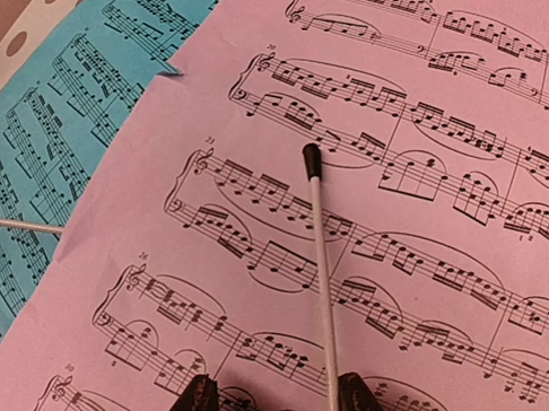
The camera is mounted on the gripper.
Depth estimate for the point at (524,254), please.
Answer:
Approx. 9.2 centimetres
Tell which is farther away: the point at (525,311) or the point at (71,279).
Answer:
The point at (71,279)
In terms of depth, which comes first from the camera: the point at (281,75) or the point at (311,305)?
Answer:
The point at (311,305)
hey which is further back, the point at (486,18) or the point at (478,314)
Answer:
The point at (486,18)
Give me the direct distance from the point at (281,75) to the point at (478,314).
Answer:
Approx. 9.9 centimetres
How long would a straight line from the point at (486,18) to the point at (71,279) be?
Answer:
Approx. 17.7 centimetres
